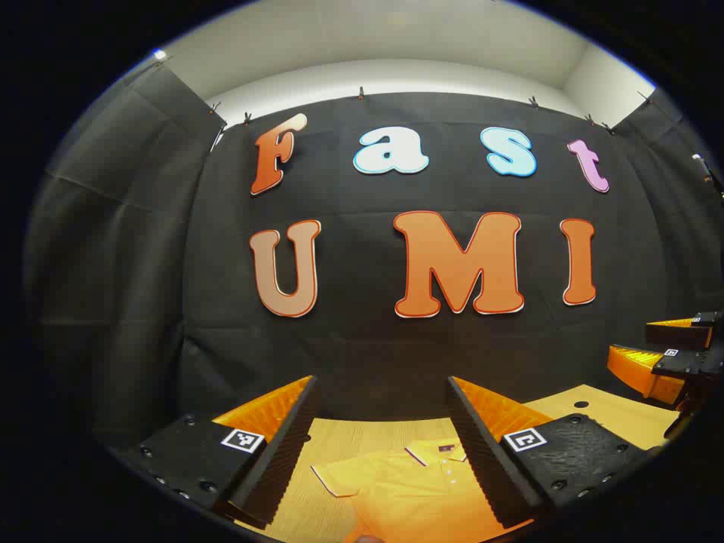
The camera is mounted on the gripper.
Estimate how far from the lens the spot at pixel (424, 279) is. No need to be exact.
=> 644mm
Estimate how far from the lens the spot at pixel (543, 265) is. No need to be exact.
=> 596mm
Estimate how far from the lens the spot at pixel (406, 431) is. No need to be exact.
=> 549mm
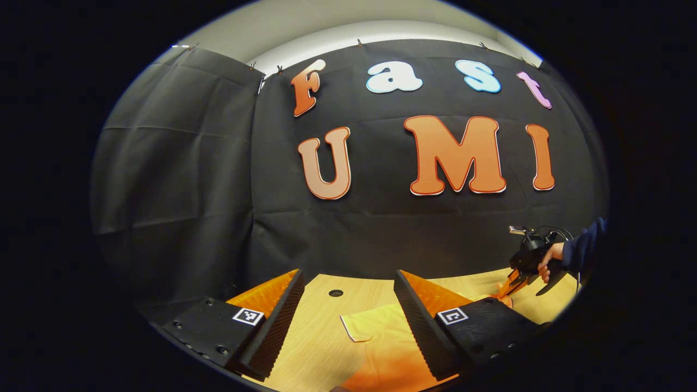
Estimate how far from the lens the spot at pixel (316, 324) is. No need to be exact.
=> 374mm
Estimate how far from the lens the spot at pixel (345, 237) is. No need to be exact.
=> 695mm
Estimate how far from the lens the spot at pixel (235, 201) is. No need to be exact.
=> 720mm
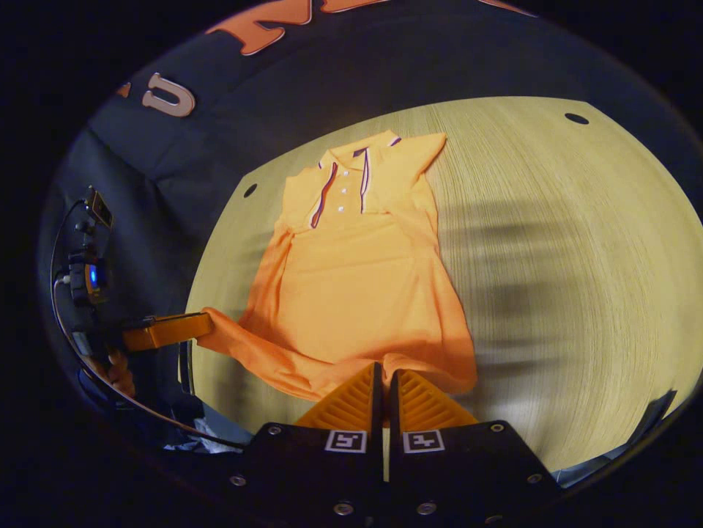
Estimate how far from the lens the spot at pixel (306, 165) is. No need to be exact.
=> 491mm
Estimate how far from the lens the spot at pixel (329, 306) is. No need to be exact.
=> 262mm
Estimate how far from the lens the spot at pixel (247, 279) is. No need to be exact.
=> 378mm
